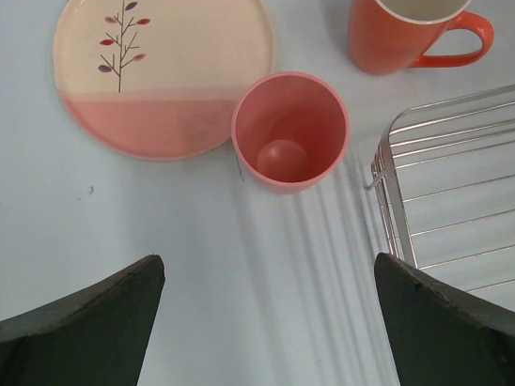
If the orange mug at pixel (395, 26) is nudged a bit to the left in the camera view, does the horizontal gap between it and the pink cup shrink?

yes

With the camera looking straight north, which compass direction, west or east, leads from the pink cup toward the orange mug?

east

